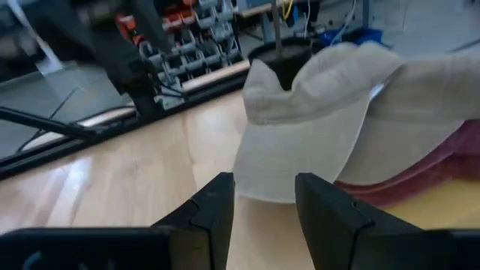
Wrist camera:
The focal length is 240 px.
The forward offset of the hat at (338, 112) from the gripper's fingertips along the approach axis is 13.0 cm.
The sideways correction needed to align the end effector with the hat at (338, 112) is 8.2 cm to the right.
